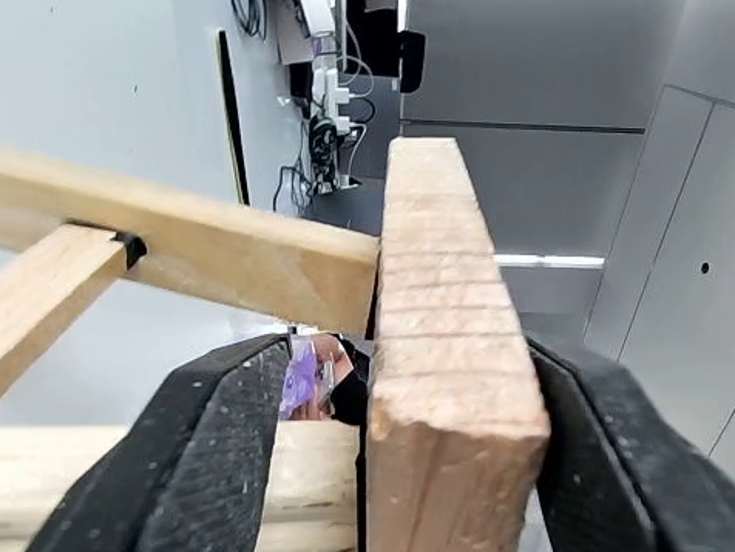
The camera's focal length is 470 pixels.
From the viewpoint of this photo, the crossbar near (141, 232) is 17.6 cm away.
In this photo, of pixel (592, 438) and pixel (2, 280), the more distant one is pixel (2, 280).
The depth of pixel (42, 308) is 14.0 cm.
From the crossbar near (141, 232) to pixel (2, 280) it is 4.4 cm.
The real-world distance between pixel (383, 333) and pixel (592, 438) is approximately 3.7 cm.
